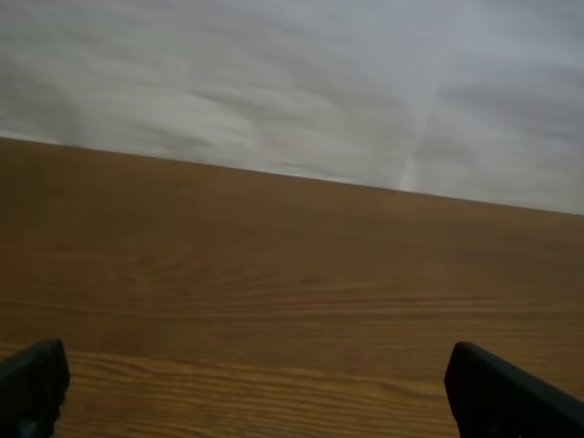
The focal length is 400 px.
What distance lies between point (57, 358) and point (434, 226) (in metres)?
0.566

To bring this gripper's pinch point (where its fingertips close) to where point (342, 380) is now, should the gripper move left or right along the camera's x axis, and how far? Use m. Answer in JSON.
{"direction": "right", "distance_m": 0.049}

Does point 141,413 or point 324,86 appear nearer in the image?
point 141,413

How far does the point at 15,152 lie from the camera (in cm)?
54.9

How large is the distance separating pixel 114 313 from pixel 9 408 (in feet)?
0.892

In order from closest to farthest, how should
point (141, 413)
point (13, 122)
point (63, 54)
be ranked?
point (141, 413)
point (63, 54)
point (13, 122)

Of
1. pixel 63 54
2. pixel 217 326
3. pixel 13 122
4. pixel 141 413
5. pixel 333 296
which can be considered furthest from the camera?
pixel 13 122

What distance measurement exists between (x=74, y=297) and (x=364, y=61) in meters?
0.483

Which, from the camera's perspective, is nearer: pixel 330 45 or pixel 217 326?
pixel 217 326

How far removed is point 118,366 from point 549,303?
0.459 meters

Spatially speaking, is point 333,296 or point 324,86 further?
point 324,86

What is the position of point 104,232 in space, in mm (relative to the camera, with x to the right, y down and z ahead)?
(-209, 16, 420)

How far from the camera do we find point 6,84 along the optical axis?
54.1 centimetres

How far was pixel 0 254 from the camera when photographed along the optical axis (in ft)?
1.171

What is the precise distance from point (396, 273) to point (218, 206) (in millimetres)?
238

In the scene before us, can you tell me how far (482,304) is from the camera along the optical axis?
1.455ft

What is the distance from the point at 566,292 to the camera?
498mm

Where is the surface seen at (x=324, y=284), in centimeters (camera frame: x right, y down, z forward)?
(3.3, 6.8, 42.0)

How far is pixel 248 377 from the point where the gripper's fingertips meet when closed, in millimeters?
221

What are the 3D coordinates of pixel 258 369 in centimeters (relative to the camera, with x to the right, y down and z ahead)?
(-2.7, 11.8, 30.7)

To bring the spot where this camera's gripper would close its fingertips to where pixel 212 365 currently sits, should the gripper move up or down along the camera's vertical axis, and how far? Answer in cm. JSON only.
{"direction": "down", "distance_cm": 7.8}

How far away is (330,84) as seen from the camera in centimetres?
58.8

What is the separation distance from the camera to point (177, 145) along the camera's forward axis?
24.17 inches

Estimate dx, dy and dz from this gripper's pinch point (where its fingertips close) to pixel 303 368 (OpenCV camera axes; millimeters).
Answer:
(18, 83, 222)

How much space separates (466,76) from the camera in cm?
59.9

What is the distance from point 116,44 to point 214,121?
0.569ft

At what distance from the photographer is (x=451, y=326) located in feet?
1.316
